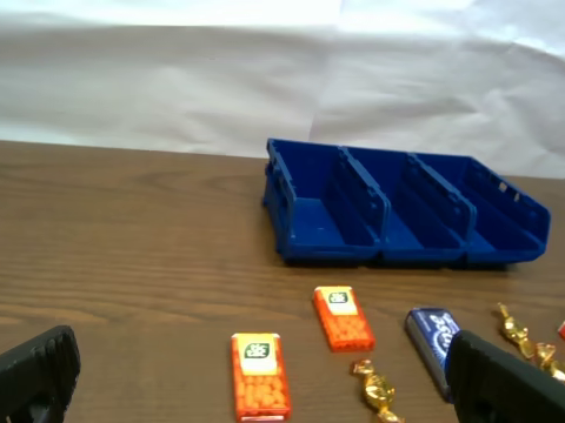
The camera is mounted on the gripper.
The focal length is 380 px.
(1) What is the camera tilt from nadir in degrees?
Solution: 60 deg
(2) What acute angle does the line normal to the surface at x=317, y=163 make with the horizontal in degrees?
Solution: 3 deg
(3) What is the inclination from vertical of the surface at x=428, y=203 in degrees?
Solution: 3 deg
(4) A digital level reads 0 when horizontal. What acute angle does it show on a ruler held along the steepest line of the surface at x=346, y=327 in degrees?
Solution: 5 deg
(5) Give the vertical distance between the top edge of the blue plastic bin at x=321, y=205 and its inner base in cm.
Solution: 8 centimeters
